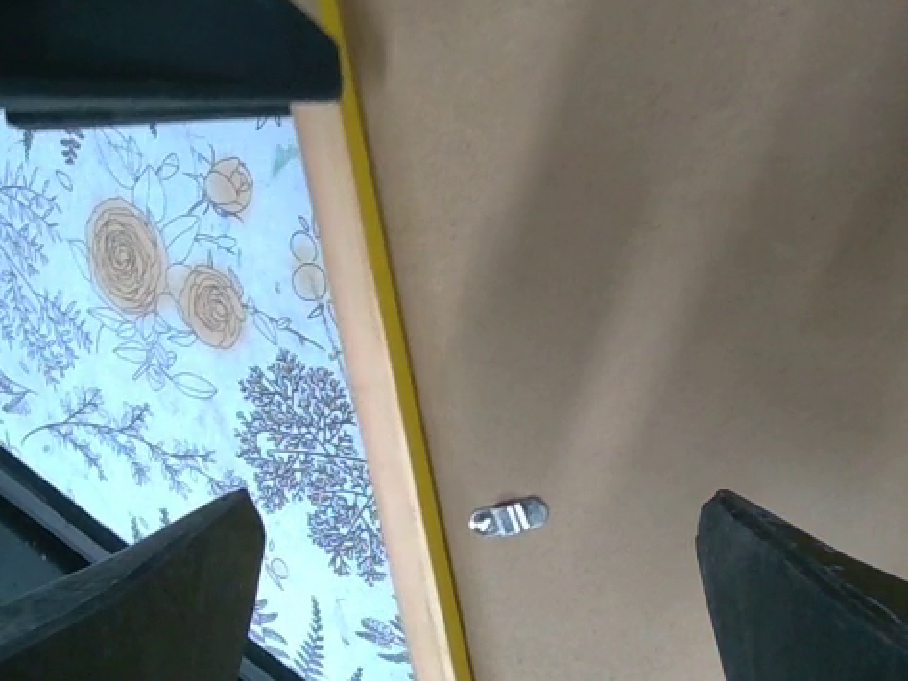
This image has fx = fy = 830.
- How far must you still advance to be level with the small metal clip?
(A) 11.2 cm (B) 6.7 cm (C) 4.0 cm
- C
- lateral delta fingertips to the small metal clip
Report lengths in centimetres.
- right by 0.9 cm
